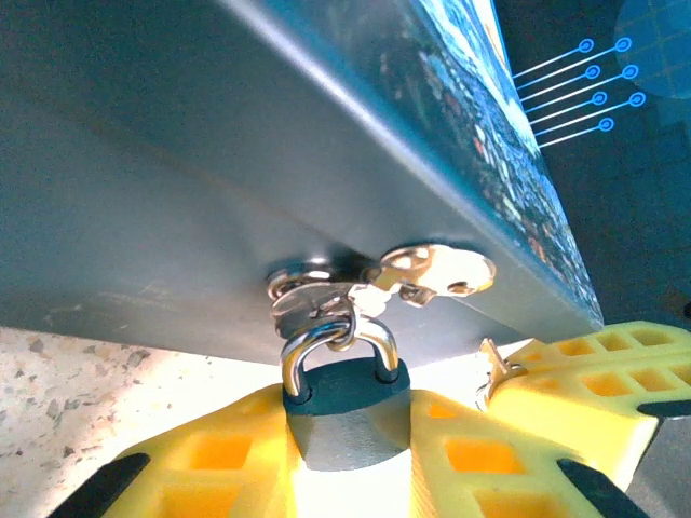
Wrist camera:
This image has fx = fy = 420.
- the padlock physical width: 24 mm
